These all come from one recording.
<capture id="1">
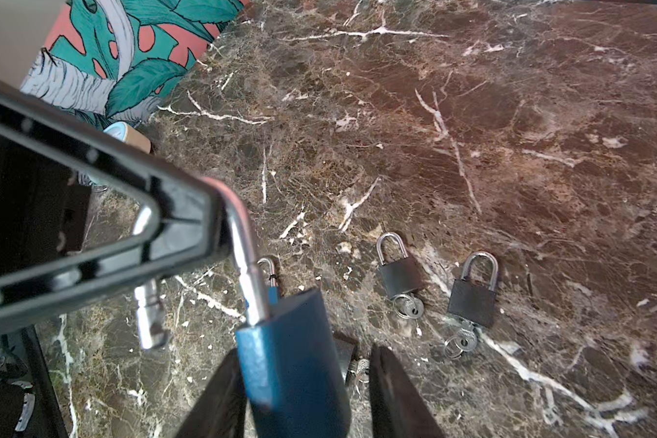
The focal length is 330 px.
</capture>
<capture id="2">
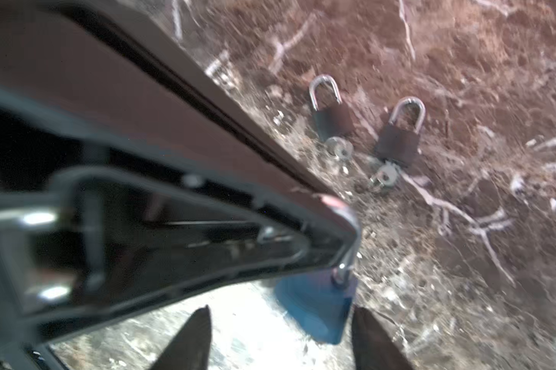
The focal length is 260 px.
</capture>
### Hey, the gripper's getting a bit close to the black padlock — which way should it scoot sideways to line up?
right

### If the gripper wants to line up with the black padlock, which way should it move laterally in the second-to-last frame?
right

